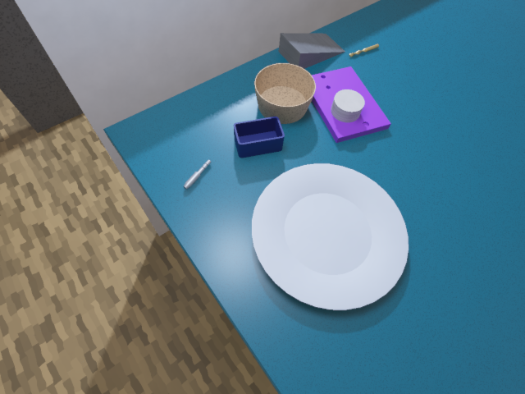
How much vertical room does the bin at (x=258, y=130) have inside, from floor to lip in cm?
about 3.3 cm
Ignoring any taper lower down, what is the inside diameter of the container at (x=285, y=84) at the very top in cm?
about 10.0 cm
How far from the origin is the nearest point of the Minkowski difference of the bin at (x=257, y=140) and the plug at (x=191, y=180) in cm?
about 4.6 cm
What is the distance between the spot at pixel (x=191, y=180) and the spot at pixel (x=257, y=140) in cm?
about 11.8 cm
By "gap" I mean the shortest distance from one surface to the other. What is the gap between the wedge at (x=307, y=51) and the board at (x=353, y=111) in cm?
about 3.0 cm
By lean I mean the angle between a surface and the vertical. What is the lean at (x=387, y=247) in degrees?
about 78 degrees
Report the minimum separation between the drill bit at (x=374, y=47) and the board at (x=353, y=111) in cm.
about 4.0 cm
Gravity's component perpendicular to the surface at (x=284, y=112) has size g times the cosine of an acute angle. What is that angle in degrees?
about 83 degrees
